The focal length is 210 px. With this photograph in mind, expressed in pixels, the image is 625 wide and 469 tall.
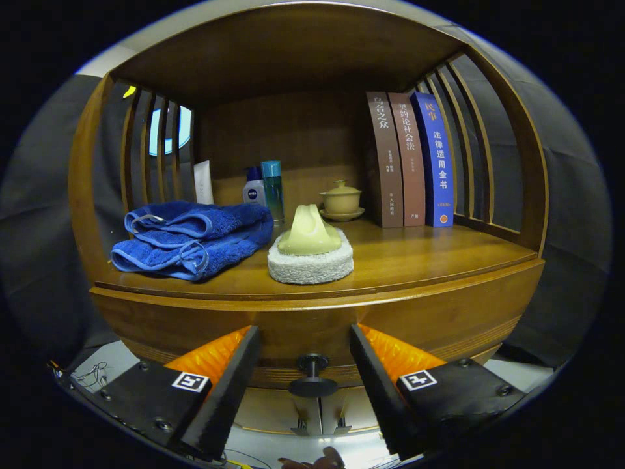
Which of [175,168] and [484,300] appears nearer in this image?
[484,300]

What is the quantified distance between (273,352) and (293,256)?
0.283ft

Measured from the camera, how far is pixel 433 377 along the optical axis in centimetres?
5.6

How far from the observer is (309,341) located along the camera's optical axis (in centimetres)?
13.2

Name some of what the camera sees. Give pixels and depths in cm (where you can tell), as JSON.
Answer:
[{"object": "folded blue towel", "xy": [191, 238]}, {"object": "saucer", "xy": [342, 216], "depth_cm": 37.9}, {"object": "white tube", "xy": [204, 182], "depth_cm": 38.1}, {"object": "countertop", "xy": [419, 257], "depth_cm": 18.7}]

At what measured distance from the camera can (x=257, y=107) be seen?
40.7cm

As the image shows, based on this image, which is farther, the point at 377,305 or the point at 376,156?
the point at 376,156

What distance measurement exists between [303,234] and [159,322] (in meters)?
0.154

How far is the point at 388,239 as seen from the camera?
259 mm

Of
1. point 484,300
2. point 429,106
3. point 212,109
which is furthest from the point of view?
point 212,109

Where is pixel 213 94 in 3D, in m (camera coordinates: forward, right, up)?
(0.336, -0.218, 0.367)

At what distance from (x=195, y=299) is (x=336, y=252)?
122 mm

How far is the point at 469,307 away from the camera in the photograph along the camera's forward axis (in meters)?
0.128

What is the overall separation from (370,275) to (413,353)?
84 mm

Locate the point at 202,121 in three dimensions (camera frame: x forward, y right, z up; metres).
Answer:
(0.411, -0.274, 0.332)

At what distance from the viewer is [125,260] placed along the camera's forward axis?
18.0 cm

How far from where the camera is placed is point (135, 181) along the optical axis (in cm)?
23.4

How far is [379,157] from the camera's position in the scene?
0.952ft
